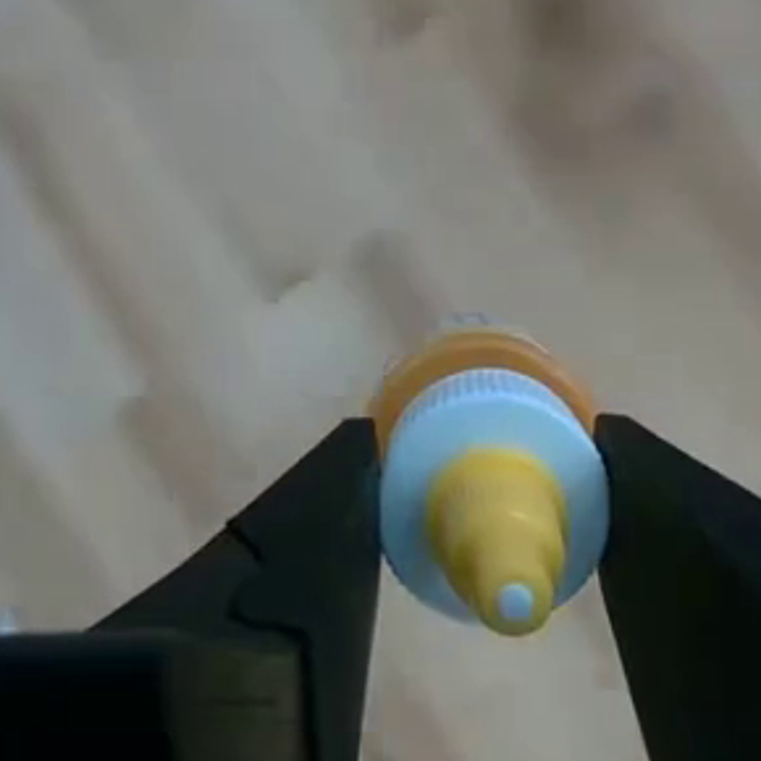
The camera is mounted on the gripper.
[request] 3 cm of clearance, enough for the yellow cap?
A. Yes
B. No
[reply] A
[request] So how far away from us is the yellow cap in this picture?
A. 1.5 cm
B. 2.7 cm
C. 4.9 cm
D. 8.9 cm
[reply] D
